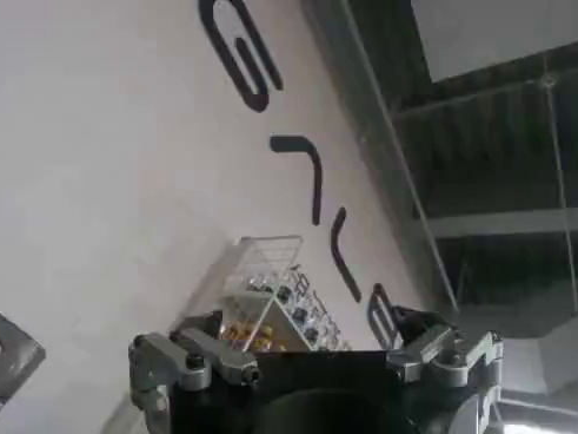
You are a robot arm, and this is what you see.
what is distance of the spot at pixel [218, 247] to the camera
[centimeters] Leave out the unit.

152.0

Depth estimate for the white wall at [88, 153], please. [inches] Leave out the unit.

45.5

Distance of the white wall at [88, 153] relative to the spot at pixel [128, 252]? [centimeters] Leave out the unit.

31.8

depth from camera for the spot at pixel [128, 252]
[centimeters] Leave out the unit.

122.2

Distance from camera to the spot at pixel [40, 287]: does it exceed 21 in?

Yes

